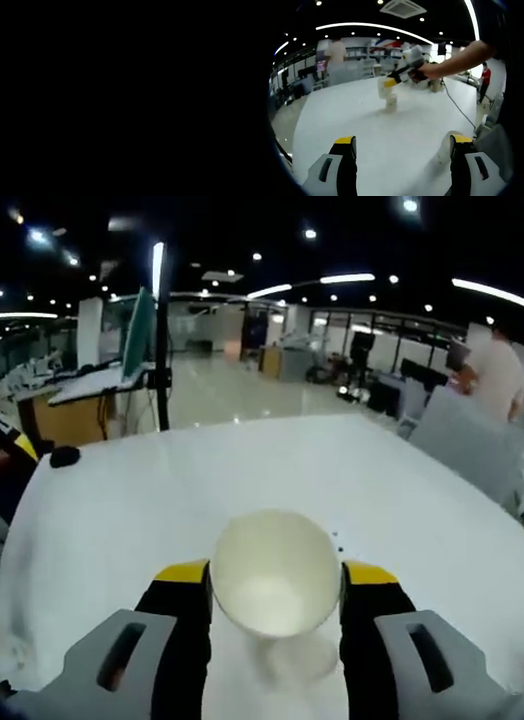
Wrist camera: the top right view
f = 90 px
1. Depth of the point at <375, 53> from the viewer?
178.0 in from the camera.
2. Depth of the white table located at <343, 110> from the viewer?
16.1 in from the camera.
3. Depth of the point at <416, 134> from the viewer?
12.5 in from the camera.
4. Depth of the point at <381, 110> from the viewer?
17.7 in from the camera.
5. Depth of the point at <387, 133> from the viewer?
12.3 in from the camera.
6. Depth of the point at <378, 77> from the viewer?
44.9 in from the camera.
